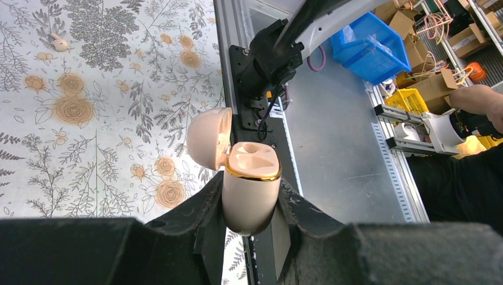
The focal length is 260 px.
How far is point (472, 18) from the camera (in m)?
3.150
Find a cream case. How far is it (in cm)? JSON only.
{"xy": [248, 160], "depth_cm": 9.9}
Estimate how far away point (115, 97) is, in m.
0.378
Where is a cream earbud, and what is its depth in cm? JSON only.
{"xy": [60, 43], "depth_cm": 35.4}
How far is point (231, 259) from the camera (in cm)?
37.5
